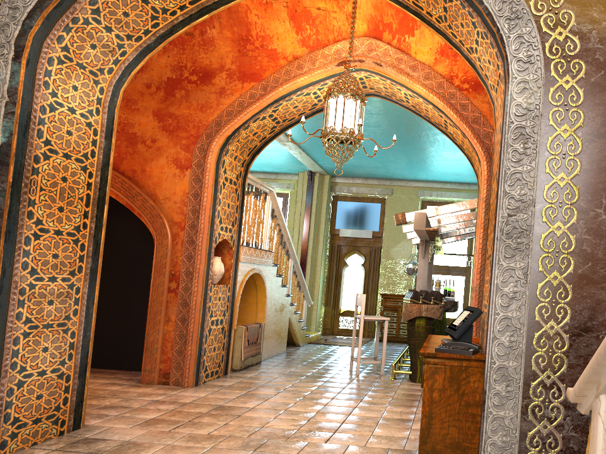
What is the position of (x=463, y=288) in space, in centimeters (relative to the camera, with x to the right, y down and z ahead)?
(432, 165, 1409)

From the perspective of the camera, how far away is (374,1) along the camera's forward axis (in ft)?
22.6

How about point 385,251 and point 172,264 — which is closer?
point 172,264

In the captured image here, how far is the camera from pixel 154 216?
7.80m

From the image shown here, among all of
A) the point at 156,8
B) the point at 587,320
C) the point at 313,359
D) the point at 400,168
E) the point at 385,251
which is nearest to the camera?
the point at 587,320

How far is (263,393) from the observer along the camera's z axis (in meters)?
7.08

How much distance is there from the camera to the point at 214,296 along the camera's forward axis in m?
7.91

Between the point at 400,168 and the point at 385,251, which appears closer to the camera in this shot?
the point at 400,168

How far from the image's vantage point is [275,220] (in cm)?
1046

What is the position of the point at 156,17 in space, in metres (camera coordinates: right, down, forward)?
(-1.28, -1.84, 5.35)

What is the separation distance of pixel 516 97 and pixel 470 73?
363 centimetres

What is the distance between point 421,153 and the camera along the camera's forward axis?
38.4ft

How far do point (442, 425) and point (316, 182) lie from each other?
11616 mm

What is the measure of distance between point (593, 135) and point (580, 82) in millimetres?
394

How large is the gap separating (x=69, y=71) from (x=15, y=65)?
48 cm

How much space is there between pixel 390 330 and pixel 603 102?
36.2ft

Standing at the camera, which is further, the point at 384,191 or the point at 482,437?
the point at 384,191

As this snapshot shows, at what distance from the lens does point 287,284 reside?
11.5 metres

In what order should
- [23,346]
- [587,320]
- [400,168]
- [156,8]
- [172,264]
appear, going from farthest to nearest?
[400,168]
[172,264]
[156,8]
[23,346]
[587,320]

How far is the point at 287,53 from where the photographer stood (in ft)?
24.8

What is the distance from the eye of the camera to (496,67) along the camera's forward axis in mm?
4079

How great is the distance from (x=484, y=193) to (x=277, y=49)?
3.38 metres

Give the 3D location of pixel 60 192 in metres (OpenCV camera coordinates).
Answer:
(-1.96, -0.26, 5.07)
